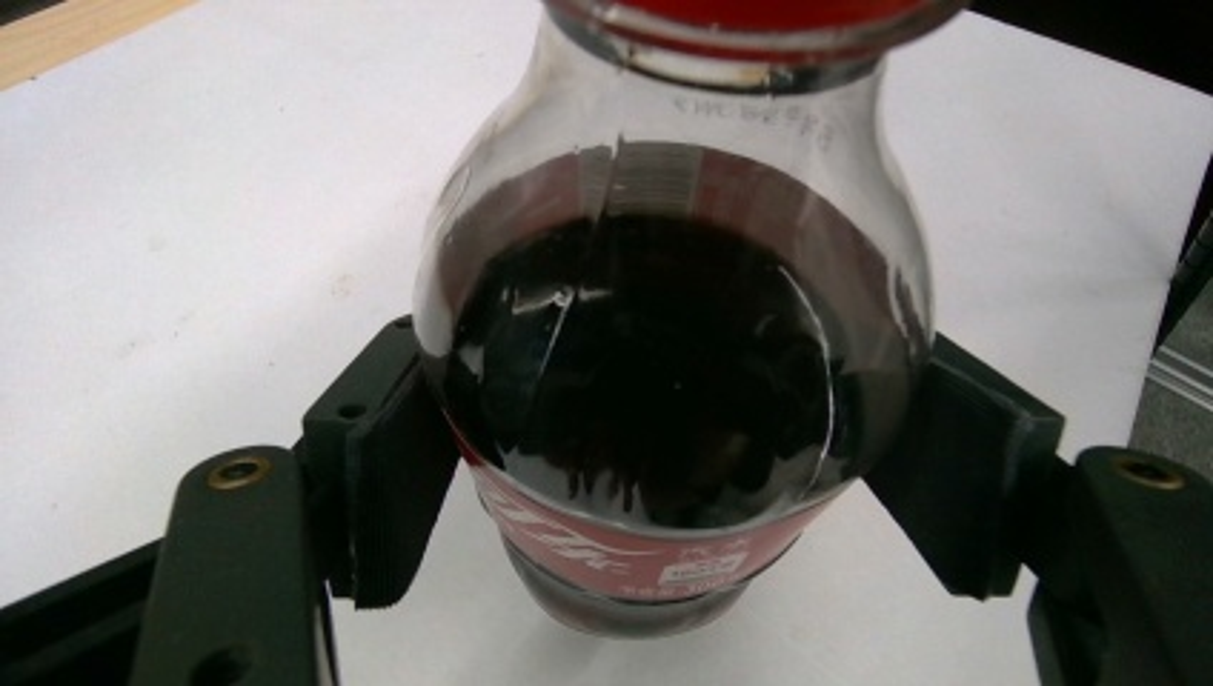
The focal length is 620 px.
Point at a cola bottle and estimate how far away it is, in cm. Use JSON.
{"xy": [670, 307], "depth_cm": 6.7}
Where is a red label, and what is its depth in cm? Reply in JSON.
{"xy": [625, 564], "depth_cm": 8.2}
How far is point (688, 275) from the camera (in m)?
0.067
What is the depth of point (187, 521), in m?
0.061
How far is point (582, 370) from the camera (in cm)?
6.9
